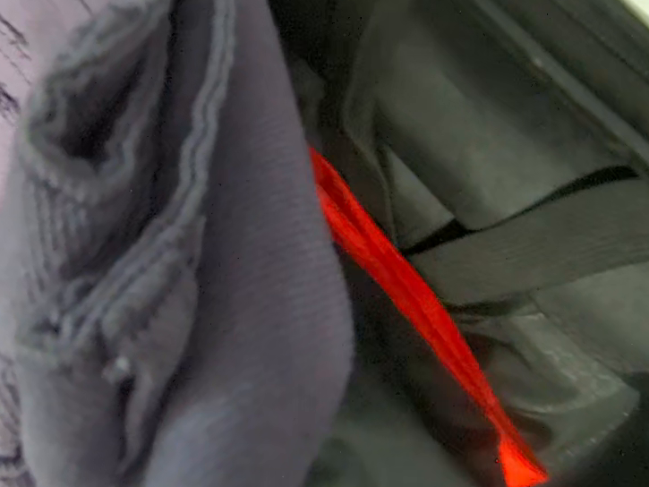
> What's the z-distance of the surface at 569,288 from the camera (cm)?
19.7 centimetres.
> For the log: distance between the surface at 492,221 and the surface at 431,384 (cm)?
5.2 centimetres.
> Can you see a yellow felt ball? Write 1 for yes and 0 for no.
0
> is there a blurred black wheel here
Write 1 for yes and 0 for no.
0
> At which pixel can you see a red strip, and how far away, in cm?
419,303, 22.2 centimetres
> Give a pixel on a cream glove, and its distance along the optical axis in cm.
No cream glove visible.
